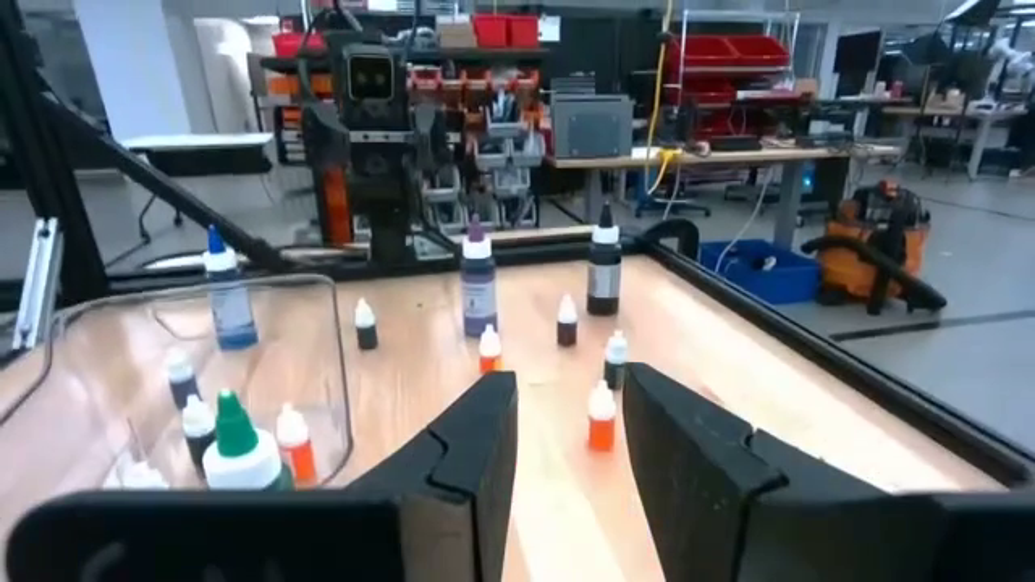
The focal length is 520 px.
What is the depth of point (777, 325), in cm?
51.2
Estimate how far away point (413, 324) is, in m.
0.562
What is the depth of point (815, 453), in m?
0.348
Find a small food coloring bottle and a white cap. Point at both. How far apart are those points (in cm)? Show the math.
Small food coloring bottle: pixel (602, 396), depth ≈ 35.3 cm
White cap: pixel (296, 430), depth ≈ 33.9 cm
Difference across the image ≈ 20.2 cm
Depth difference = 35.3 − 33.9 = 1.4 cm
Straight-line distance = √(difference across the image² + depth difference²) = √(20.2² + 1.4²) = 20.2 cm
